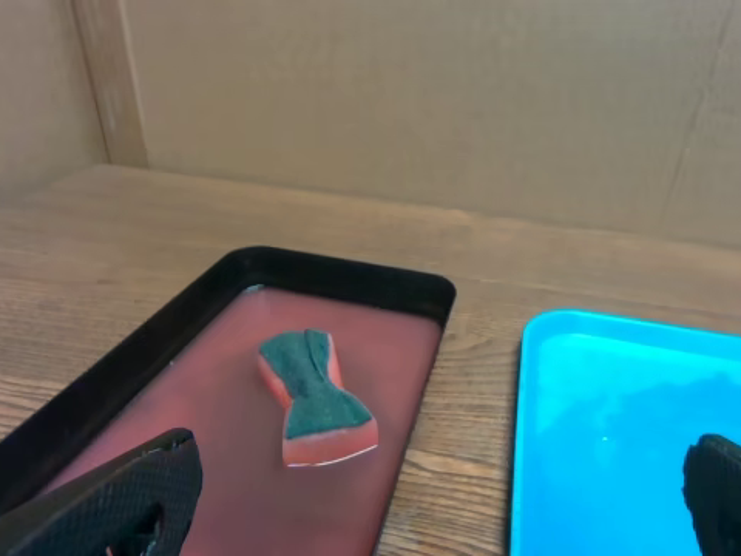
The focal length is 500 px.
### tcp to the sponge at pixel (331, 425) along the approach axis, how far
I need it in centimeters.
approx. 14.1 centimeters

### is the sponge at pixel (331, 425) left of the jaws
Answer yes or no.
yes

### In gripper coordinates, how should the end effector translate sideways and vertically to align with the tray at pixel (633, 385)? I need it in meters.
right: 0.136 meters and down: 0.156 meters

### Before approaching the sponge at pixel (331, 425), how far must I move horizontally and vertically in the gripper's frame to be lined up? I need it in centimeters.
left: 6.2 centimeters and down: 12.1 centimeters

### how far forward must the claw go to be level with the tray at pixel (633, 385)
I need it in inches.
approx. 8.7 inches

